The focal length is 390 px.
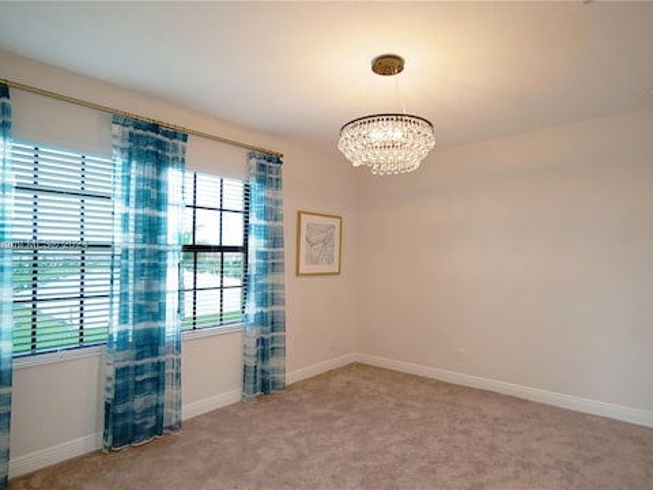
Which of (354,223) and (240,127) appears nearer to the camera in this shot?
(240,127)

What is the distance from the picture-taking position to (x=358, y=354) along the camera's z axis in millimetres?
5139

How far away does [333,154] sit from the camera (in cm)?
471

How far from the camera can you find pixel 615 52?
88.6 inches

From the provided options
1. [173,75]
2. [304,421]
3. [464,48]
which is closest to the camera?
[464,48]

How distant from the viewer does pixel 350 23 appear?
2.06m

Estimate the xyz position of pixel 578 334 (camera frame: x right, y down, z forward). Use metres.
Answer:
(2.32, 0.82, 3.46)

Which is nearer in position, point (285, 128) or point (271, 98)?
point (271, 98)

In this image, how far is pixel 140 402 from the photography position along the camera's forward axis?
2990mm

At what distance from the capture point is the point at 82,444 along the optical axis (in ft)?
9.24

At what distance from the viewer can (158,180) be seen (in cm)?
314

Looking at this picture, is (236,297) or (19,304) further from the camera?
(236,297)

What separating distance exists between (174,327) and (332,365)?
2.21m

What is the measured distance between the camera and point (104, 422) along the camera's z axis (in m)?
2.89

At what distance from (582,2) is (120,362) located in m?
3.55

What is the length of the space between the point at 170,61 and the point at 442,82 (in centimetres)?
183

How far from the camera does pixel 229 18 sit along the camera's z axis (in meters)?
2.09

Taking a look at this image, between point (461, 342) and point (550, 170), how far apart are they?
199 cm

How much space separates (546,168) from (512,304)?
139 centimetres

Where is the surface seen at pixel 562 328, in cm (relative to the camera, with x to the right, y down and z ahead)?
(223, 79, 355)

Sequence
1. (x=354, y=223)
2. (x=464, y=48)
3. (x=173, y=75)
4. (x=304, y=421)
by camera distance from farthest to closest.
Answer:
(x=354, y=223), (x=304, y=421), (x=173, y=75), (x=464, y=48)

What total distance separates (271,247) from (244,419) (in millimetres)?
1586

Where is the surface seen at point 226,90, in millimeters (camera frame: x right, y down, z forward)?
(-745, -1162, 2995)
